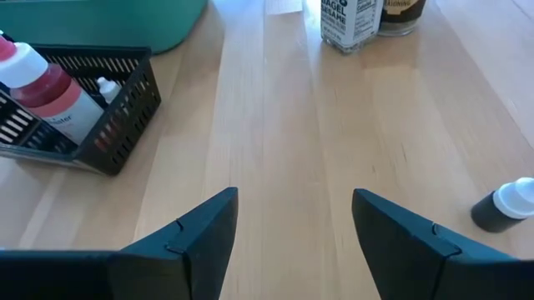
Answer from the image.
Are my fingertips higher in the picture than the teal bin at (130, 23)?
no
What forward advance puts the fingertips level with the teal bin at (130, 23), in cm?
20.0 cm
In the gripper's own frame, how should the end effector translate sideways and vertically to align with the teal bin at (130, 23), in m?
0.151 m left and 0.086 m up
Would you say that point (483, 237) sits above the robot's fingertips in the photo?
no
